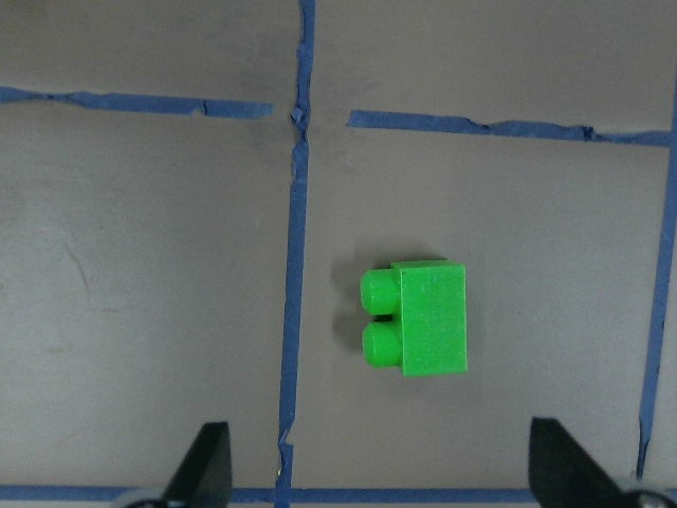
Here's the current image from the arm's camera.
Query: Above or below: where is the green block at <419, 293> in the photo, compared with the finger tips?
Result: Above.
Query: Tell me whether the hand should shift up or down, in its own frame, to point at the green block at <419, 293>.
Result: Up.
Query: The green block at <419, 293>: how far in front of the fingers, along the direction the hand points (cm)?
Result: Roughly 11.9 centimetres.
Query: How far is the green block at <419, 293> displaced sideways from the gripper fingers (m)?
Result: Right: 0.032 metres.
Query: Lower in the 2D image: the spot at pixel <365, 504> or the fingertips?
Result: The spot at pixel <365, 504>.
